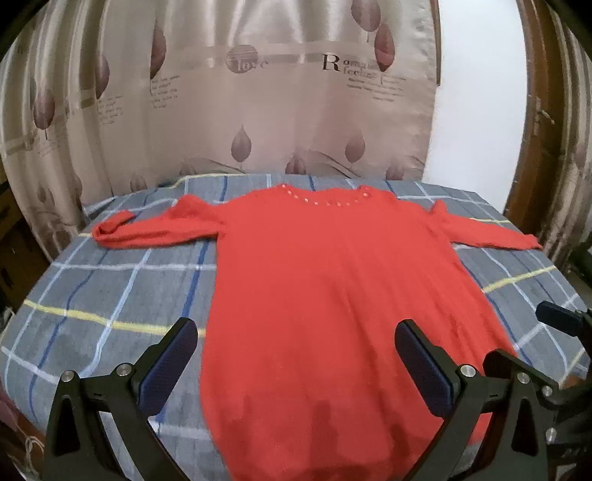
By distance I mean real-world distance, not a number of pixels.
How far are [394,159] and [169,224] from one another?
1.893 feet

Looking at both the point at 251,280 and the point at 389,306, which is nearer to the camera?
the point at 389,306

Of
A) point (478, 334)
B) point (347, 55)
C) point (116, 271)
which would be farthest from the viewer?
point (347, 55)

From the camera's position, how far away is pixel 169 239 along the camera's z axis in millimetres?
346

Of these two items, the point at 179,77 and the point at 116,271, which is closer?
the point at 116,271

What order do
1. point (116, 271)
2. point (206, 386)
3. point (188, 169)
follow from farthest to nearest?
point (188, 169) > point (116, 271) > point (206, 386)

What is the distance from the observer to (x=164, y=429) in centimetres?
12.4

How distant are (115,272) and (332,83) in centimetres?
56.6

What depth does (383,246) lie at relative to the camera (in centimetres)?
35.2

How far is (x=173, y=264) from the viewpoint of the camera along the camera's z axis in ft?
1.01

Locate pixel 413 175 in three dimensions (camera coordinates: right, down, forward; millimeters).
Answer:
(348, -194, 615)

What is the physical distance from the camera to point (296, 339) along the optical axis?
0.21 metres

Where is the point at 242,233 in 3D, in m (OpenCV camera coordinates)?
(-0.084, -0.011, 0.362)

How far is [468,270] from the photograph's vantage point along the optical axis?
1.023 ft

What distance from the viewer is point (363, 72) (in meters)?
0.41

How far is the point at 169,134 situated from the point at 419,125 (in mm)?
655

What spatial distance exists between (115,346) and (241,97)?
0.54 m

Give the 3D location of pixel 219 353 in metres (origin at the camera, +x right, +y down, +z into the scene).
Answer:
(-0.072, 0.107, 0.195)

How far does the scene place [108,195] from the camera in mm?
534

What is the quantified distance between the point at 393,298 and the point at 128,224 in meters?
0.49

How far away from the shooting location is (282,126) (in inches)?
20.54

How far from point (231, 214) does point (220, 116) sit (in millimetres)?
273

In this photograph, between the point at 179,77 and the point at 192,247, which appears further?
the point at 179,77
